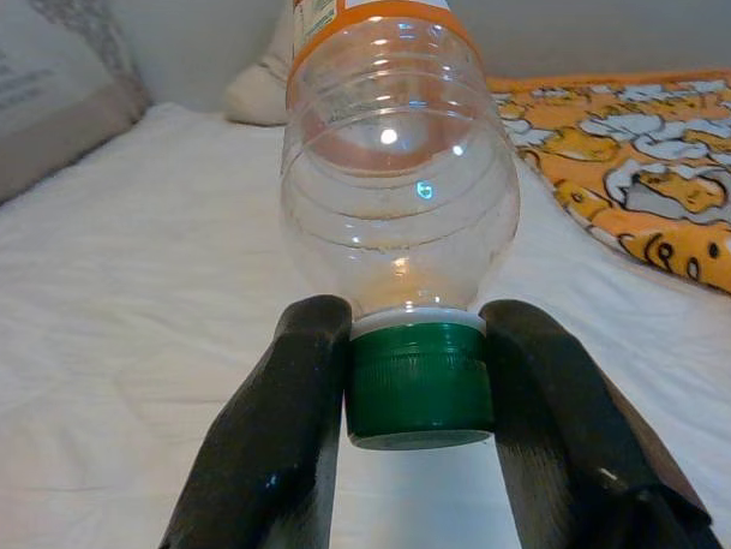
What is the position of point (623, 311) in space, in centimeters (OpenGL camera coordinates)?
(23.4, -3.4, -43.3)

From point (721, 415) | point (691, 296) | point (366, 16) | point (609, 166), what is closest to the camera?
point (366, 16)

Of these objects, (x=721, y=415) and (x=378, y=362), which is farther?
(x=721, y=415)

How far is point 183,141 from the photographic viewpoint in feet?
3.049

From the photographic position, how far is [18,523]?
292mm

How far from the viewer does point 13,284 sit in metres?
0.525

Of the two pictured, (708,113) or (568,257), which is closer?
(568,257)

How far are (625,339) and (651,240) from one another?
139mm

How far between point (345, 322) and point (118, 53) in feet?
4.029

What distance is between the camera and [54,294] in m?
0.502

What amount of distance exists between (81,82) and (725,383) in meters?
1.075

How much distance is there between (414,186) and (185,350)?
0.352m

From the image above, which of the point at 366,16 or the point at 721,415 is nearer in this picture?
the point at 366,16

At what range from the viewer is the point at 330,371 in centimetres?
7.4

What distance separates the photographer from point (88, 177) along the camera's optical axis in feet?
2.693

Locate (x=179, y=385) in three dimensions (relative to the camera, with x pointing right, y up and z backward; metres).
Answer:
(-0.144, -0.086, -0.382)

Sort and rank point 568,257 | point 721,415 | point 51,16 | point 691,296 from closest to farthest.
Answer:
point 721,415 → point 691,296 → point 568,257 → point 51,16

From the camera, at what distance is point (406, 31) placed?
0.417 feet

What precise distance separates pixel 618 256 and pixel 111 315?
20.43 inches

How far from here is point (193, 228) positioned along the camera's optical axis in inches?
24.42

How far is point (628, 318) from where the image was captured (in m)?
0.424

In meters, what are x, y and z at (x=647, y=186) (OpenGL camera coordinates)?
(0.371, 0.115, -0.627)
